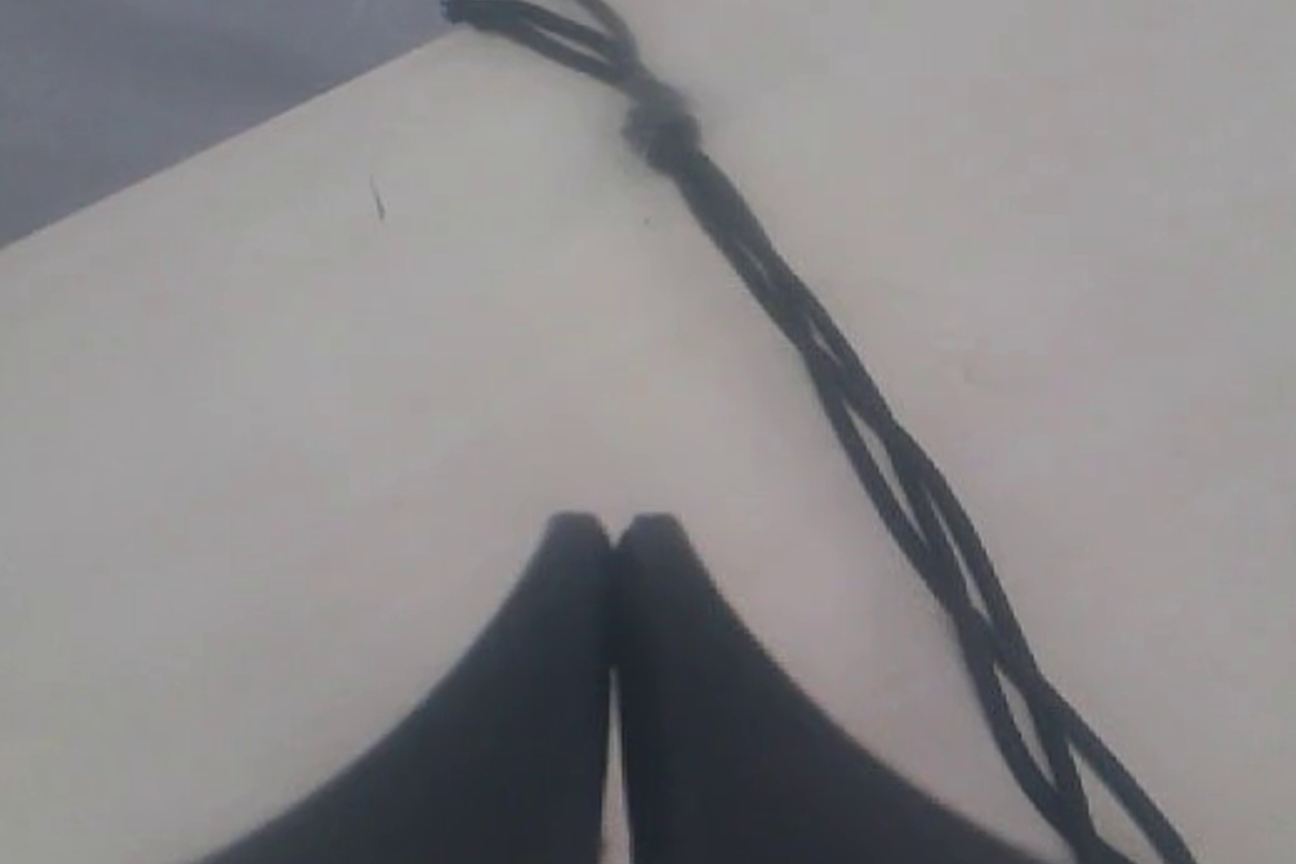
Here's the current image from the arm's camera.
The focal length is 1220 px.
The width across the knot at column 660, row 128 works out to 2.9 centimeters.
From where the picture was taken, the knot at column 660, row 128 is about 52.5 centimeters away.
